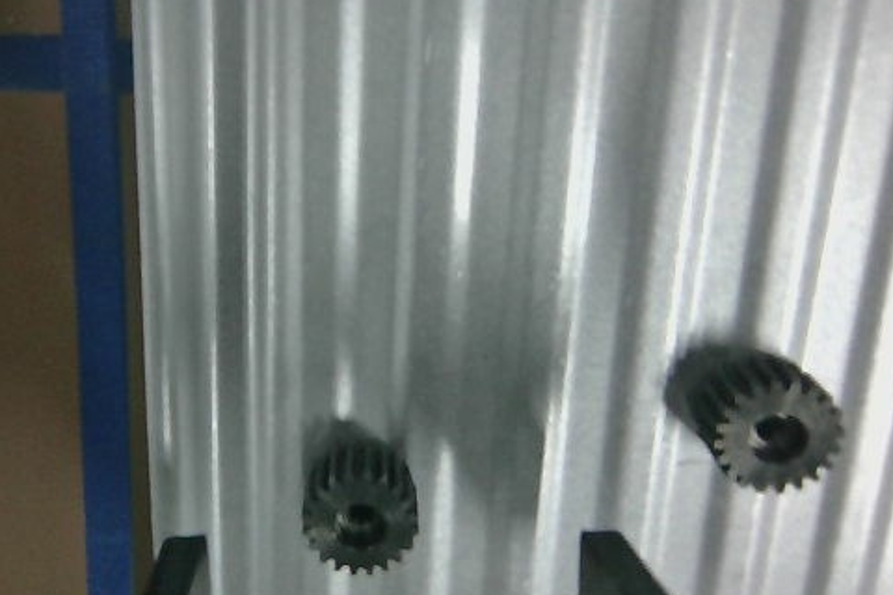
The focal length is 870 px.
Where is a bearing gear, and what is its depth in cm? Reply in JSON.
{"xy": [358, 502], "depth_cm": 16.2}
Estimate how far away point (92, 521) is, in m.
0.180
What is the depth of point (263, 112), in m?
0.153
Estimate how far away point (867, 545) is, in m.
0.162
